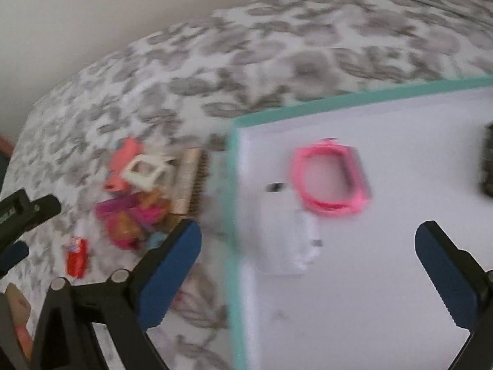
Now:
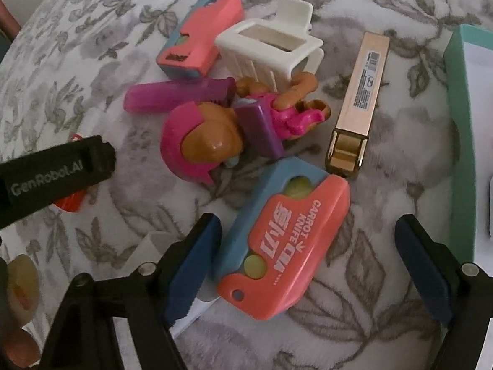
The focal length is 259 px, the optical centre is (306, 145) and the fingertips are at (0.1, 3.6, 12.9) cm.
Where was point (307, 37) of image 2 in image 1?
[160, 162]
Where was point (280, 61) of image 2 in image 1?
[143, 184]
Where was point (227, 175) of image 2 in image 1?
[142, 244]
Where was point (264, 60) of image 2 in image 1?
[138, 185]
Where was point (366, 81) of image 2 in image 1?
[183, 183]
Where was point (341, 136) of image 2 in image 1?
[173, 216]
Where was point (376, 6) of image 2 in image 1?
[205, 117]
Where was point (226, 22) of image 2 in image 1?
[126, 161]
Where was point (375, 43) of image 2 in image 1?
[190, 155]
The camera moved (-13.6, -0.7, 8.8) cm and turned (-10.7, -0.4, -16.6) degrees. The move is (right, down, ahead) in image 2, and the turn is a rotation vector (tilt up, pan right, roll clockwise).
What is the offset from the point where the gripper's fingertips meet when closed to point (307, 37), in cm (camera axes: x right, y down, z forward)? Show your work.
Match in image 1: (160, 162)
Lens distortion: too large to triangulate
Estimated depth ≈ 13.2 cm
Right of the camera ≈ 0.1 cm
Down from the camera ≈ -5.9 cm
From the fingertips = (right, down, depth) - fingertips = (0.1, -5.9, 13.2) - (0.1, 3.6, 12.9) = (0.0, -9.5, 0.3) cm
Between the fingers? no
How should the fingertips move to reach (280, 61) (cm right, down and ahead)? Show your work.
Match in image 1: (143, 184)
Lens distortion: too large to triangulate
Estimated depth ≈ 11.6 cm
Right of the camera ≈ -1.2 cm
Down from the camera ≈ -4.0 cm
From the fingertips = (right, down, depth) - fingertips = (-1.2, -4.0, 11.6) - (0.1, 3.6, 12.9) = (-1.3, -7.6, -1.3) cm
Between the fingers? no
